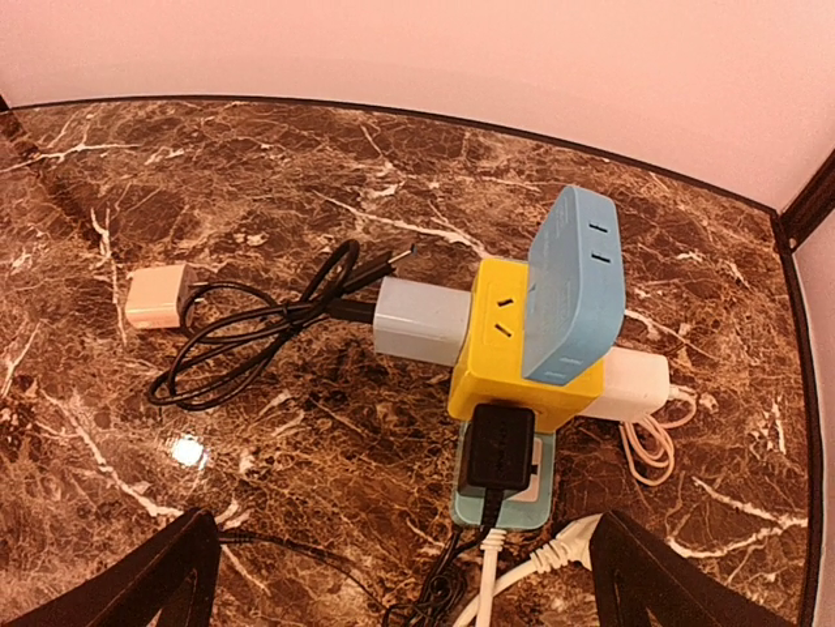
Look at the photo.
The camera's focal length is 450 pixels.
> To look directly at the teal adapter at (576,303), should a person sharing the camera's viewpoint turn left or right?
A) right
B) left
A
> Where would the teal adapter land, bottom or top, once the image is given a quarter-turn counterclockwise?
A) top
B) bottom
A
